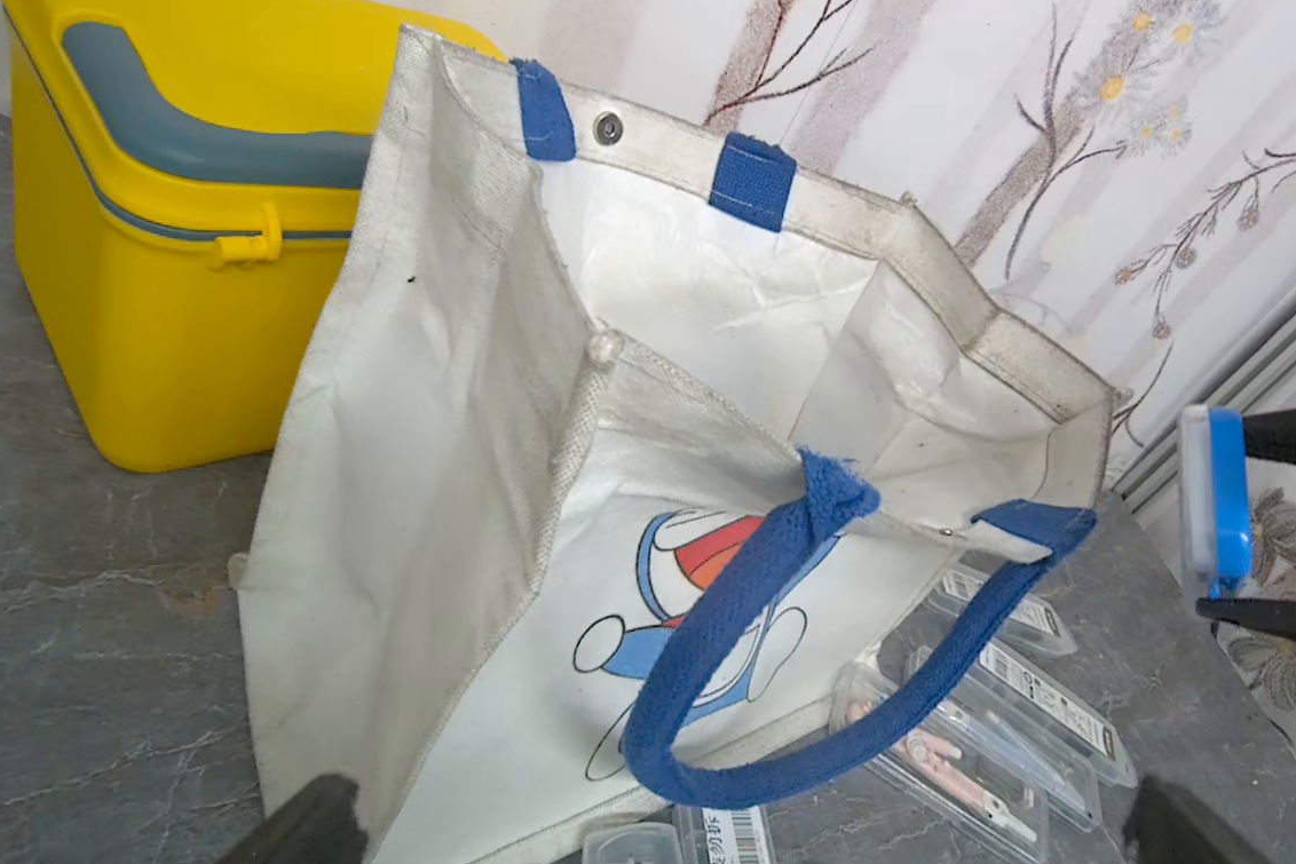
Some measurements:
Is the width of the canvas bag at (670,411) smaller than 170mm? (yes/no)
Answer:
No
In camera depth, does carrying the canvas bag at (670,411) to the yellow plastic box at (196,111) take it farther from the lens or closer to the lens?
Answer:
Farther
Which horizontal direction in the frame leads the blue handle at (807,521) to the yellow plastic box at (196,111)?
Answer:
Left
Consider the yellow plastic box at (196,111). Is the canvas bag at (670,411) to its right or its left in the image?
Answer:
Right
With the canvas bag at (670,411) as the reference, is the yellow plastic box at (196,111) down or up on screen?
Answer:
Up
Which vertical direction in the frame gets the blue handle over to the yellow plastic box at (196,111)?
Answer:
Up
